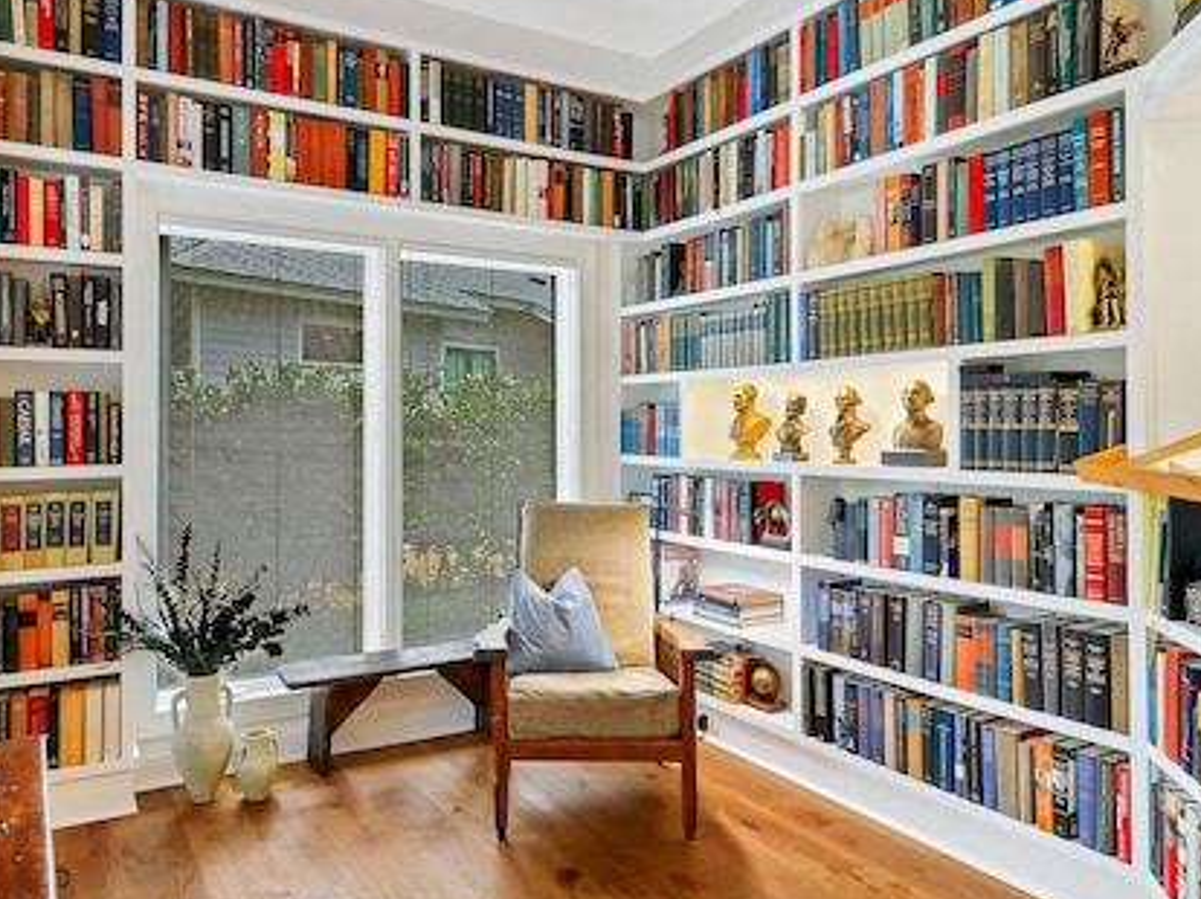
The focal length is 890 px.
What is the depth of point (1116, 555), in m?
2.258
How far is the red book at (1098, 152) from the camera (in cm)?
230.5
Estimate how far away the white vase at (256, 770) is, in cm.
294.7
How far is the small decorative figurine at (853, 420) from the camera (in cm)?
315.0
